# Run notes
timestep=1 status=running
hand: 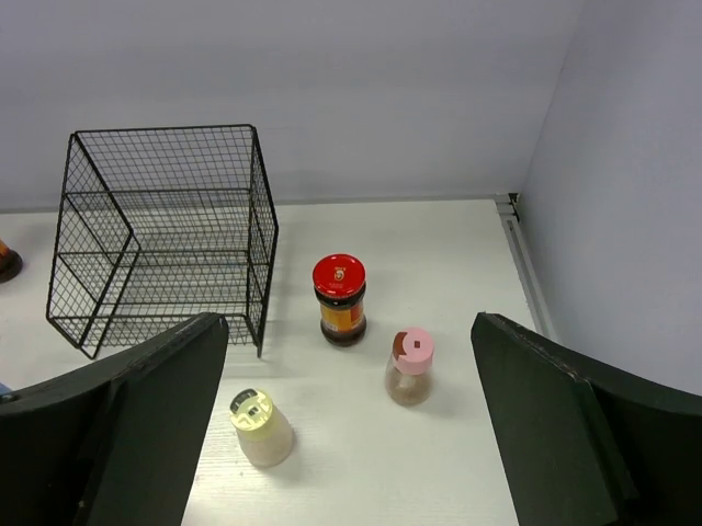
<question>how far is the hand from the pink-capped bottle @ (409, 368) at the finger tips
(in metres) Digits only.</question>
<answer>0.37</answer>
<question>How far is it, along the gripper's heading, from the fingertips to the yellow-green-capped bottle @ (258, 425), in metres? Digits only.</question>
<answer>0.08</answer>
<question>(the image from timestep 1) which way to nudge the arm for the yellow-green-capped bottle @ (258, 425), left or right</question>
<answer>left</answer>
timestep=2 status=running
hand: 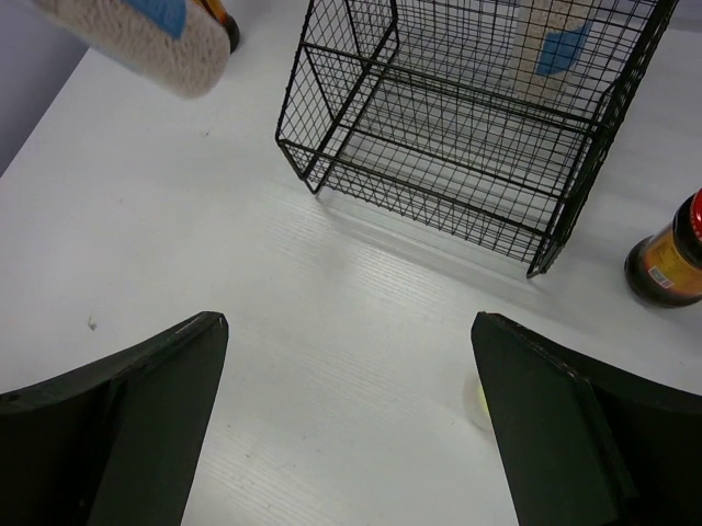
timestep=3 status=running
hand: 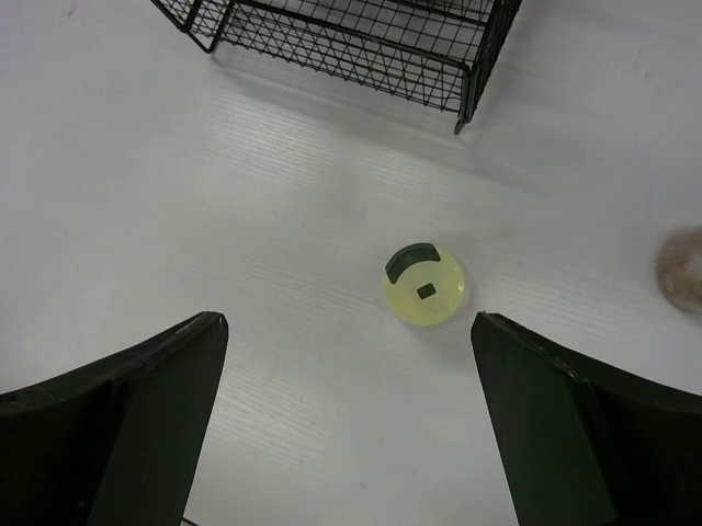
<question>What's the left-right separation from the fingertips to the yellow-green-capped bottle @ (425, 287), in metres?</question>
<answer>0.04 to the right</answer>
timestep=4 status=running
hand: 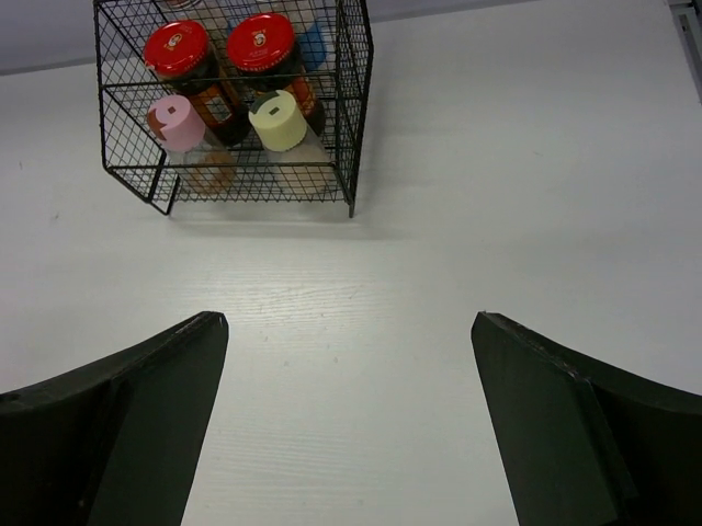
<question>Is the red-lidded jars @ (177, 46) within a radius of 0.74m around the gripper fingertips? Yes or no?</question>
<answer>Yes.</answer>
